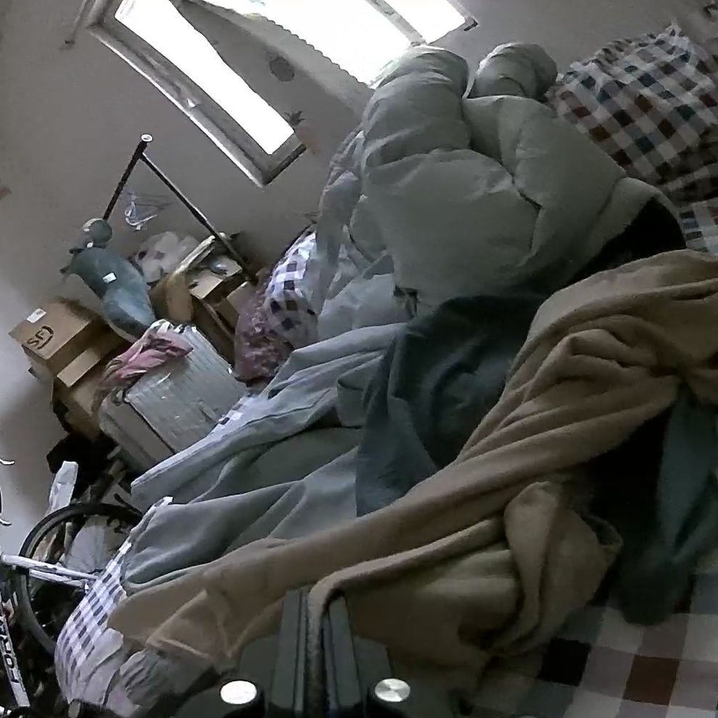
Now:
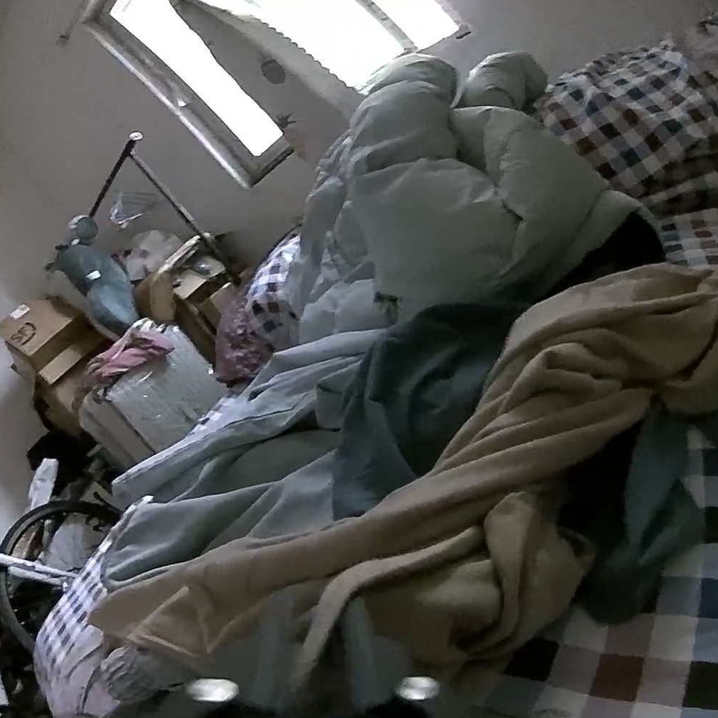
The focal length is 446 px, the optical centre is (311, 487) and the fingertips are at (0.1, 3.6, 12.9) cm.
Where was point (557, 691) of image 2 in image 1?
[590, 696]
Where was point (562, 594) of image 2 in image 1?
[585, 586]
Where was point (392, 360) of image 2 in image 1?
[413, 355]
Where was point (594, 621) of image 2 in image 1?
[628, 622]
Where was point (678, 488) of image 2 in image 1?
[711, 481]
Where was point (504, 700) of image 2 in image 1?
[535, 705]
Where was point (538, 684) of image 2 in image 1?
[571, 688]
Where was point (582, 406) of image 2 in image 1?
[607, 394]
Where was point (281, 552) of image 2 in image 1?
[294, 551]
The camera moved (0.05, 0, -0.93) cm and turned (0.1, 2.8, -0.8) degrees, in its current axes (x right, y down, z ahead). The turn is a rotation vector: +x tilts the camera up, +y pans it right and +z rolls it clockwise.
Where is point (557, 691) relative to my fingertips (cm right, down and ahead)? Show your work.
In image 1: (590, 696)
Lens distortion: too large to triangulate
Depth by eye ~ 18.0 cm
Right of the camera ~ 12.3 cm
Down from the camera ~ 10.2 cm
From the fingertips = (right, down, depth) - fingertips = (12.3, 10.2, 18.0) - (0.1, 3.6, 12.9) = (12.2, 6.6, 5.1) cm
Between the fingers? no
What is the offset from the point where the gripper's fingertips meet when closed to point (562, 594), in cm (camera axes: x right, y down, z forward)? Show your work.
In image 1: (585, 586)
Lens distortion: too large to triangulate
Depth by eye ~ 17.4 cm
Right of the camera ~ 11.4 cm
Down from the camera ~ 4.8 cm
From the fingertips = (right, down, depth) - fingertips = (11.4, 4.8, 17.4) - (0.1, 3.6, 12.9) = (11.3, 1.2, 4.5) cm
Between the fingers? no
